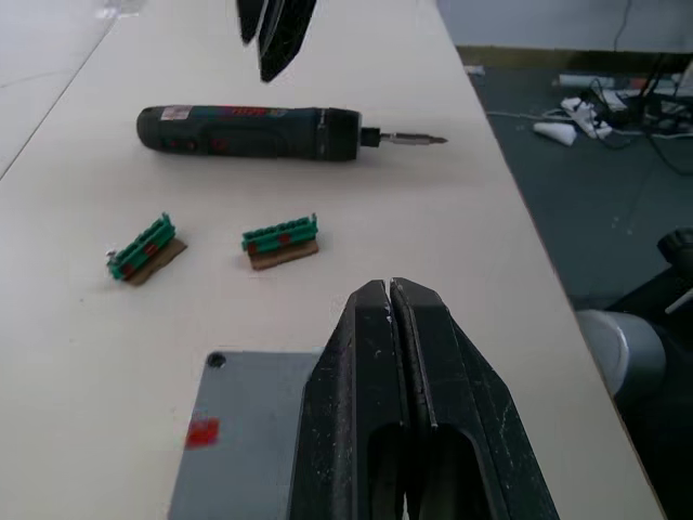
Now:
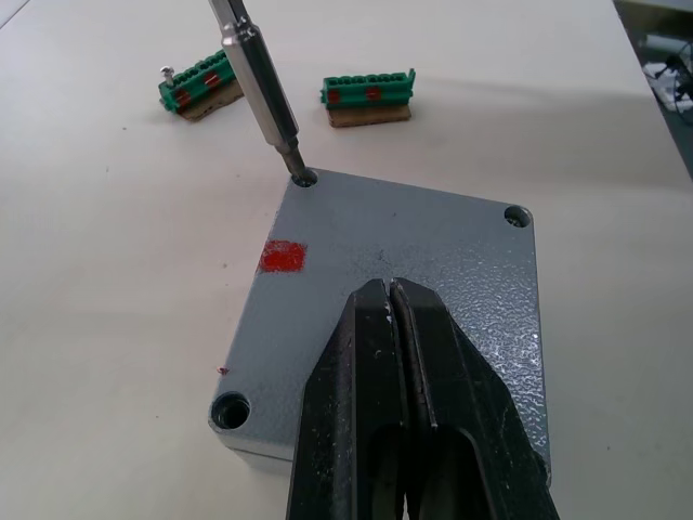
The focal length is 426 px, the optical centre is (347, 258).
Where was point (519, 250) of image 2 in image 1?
hidden
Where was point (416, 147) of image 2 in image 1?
[325, 277]
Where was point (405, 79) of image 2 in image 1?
[309, 222]
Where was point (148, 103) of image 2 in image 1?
[100, 276]
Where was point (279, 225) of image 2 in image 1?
[197, 406]
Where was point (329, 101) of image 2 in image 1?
[249, 250]
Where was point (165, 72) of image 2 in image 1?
[109, 255]
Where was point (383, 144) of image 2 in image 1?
[298, 279]
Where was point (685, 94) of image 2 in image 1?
[603, 122]
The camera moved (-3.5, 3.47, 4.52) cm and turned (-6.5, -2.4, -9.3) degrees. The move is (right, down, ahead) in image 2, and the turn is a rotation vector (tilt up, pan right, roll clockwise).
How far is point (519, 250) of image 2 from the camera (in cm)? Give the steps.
Match in image 1: hidden, so can't triangulate
Depth ≈ 11.3 cm
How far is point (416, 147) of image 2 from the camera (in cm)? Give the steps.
Match in image 1: (325, 277)
Lens distortion: small
With the camera's turn undone = (325, 277) rotated by (6.5, 2.4, 9.3) degrees = (344, 226)
Disparity in y = 226 − 147 = 79 px
Pixels from centre = 226 − 258 = -32 px
Depth = (focal length × move down − pixels from centre × move ahead) / disparity = (426 × 3.47 − (-32) × 4.52) / 79 = (1478.22 − (-144.64)) / 79 = 1622.86 / 79 = 20.5 cm
